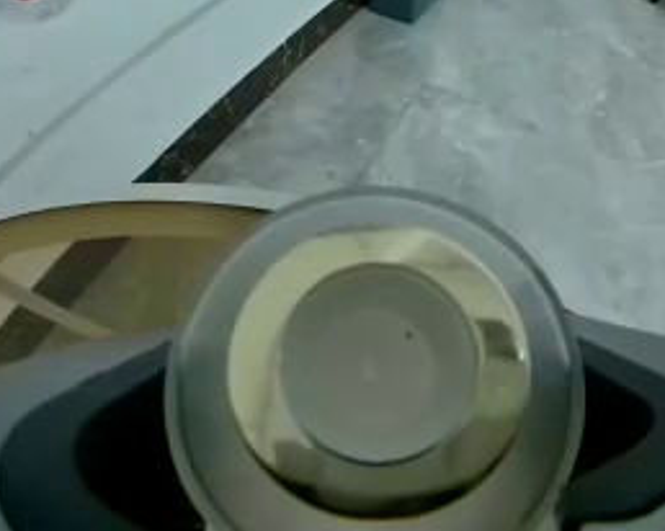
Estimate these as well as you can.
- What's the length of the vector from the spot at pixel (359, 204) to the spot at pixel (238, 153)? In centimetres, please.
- Close to 71.9 cm.
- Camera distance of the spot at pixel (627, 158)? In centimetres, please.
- Its depth is about 66.1 cm.
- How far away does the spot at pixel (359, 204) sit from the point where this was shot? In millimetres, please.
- Roughly 83 mm from the viewpoint.
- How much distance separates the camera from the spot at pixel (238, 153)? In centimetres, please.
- It's about 74.5 cm away.
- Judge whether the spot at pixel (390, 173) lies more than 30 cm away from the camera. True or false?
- true
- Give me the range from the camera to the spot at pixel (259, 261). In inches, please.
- 3.3 in or so.
